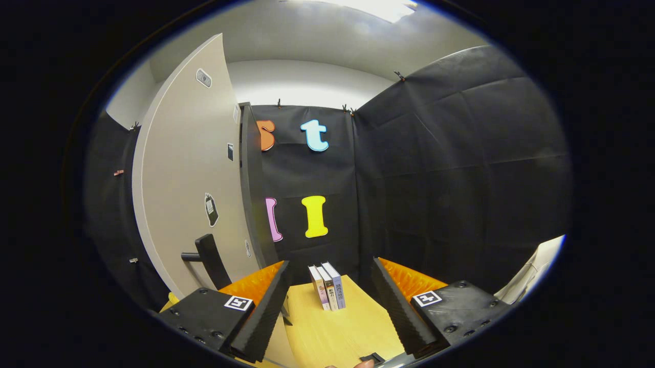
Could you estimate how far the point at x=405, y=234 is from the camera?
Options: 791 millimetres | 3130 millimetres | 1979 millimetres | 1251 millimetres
791 millimetres
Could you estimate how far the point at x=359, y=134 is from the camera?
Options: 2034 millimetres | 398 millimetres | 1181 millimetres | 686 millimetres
1181 millimetres
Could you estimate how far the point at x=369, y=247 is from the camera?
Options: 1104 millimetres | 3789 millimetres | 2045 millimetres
1104 millimetres
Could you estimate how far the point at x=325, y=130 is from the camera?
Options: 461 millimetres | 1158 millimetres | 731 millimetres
1158 millimetres
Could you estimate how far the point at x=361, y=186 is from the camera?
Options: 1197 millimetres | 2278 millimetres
1197 millimetres
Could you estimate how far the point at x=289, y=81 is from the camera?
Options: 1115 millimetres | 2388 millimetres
1115 millimetres
